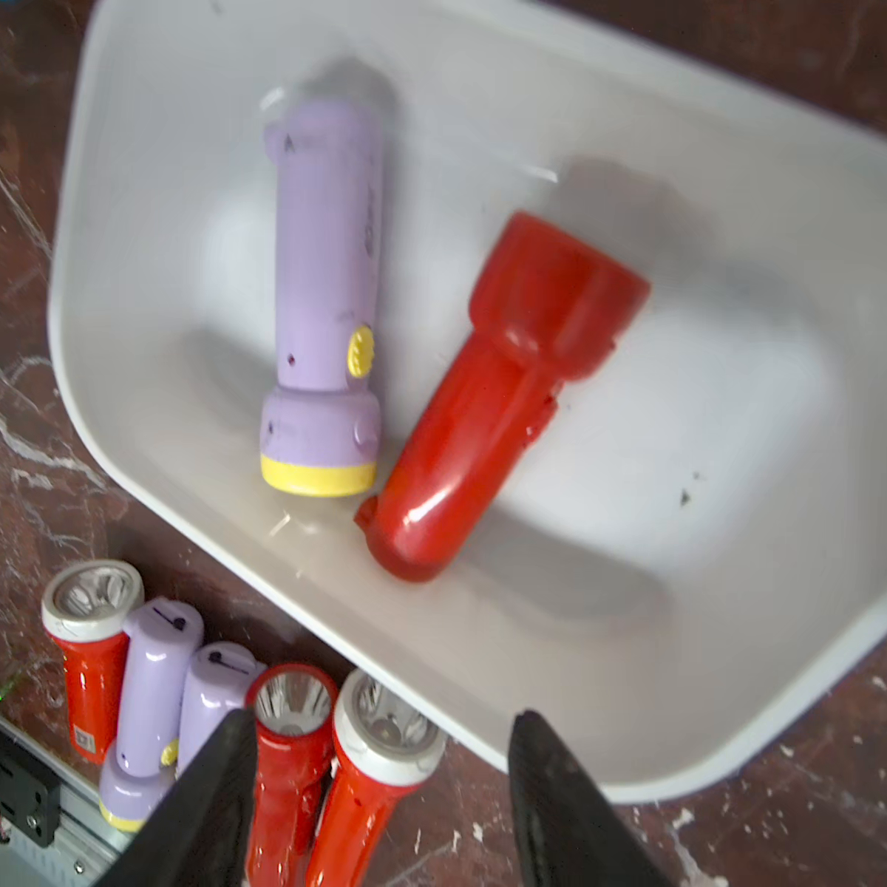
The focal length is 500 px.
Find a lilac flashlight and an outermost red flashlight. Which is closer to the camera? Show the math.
Lilac flashlight: at (323, 145), depth ≈ 15.8 cm
Outermost red flashlight: at (293, 691), depth ≈ 24.1 cm
Compare the depths: 15.8 < 24.1
Closer to the camera: lilac flashlight
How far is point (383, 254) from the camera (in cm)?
19.3
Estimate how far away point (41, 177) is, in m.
0.250
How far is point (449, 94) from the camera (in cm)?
17.0
